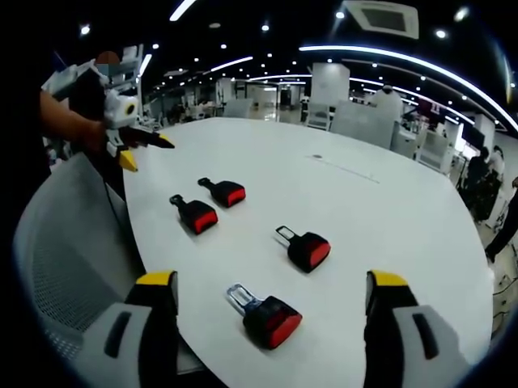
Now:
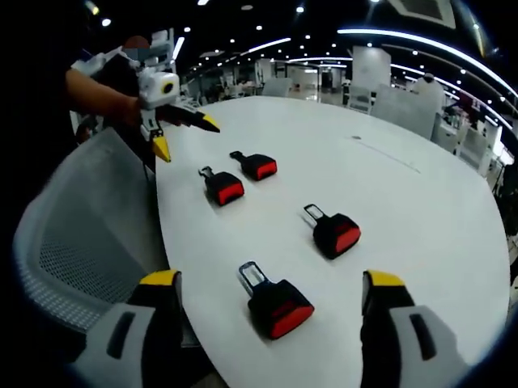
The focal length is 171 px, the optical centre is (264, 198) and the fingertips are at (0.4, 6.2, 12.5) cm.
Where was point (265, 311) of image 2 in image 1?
[260, 324]
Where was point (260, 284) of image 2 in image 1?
[249, 303]
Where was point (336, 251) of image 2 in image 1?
[311, 265]
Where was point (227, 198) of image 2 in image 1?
[202, 226]
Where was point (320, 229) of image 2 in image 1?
[294, 247]
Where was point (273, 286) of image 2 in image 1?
[261, 303]
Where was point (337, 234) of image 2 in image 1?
[309, 251]
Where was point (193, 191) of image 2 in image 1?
[167, 218]
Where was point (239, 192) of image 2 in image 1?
[213, 220]
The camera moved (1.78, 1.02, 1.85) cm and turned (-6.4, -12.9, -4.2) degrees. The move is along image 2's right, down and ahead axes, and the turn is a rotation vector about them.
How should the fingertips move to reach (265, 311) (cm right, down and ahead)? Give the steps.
Same point in image 1: (260, 324)
Lens distortion: too large to triangulate
Depth: about 12.4 cm
Right of the camera: about 0.0 cm
Down from the camera: about 9.7 cm
From the fingertips = (right, down, depth) - fingertips = (0.0, 9.7, 12.4) - (0.4, 6.2, 12.5) = (-0.4, 3.5, -0.1) cm
Between the fingers? no
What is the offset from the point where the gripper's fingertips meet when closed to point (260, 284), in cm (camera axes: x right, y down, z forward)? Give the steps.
Same point in image 1: (249, 303)
Lens distortion: too large to triangulate
Depth: about 15.7 cm
Right of the camera: about -0.5 cm
Down from the camera: about 8.6 cm
From the fingertips = (right, down, depth) - fingertips = (-0.5, 8.6, 15.7) - (0.4, 6.2, 12.5) = (-0.9, 2.4, 3.2) cm
Between the fingers? no
